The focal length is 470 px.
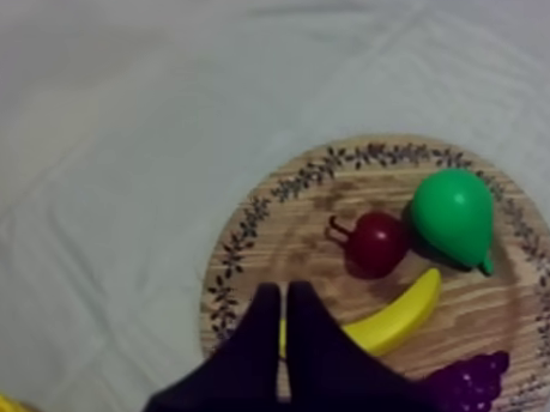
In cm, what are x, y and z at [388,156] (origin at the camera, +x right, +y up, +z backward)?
(10.9, 4.8, -43.4)

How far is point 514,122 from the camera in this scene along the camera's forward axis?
0.437 m

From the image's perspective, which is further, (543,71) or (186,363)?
(543,71)

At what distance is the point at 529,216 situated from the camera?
38.3 cm

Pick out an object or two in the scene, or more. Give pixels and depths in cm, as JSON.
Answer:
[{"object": "banana", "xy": [397, 317], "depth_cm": 34.3}, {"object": "grapes", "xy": [466, 386], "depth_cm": 29.3}]

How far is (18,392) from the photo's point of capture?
404 mm

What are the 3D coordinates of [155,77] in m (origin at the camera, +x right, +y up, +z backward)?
(-0.148, 0.159, -0.544)

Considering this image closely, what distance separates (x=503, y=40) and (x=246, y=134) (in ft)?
1.085

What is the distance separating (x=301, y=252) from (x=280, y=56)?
240 mm

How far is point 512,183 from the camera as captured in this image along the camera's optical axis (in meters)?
0.399

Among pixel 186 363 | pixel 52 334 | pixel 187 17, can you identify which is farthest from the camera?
pixel 187 17

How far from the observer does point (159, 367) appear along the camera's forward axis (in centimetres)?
39.6

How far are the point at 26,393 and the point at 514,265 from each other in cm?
49.3

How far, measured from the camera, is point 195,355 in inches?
15.61

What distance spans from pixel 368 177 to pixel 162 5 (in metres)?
0.314

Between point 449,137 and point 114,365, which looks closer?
point 114,365

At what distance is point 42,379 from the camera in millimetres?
407

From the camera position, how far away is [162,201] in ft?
1.535
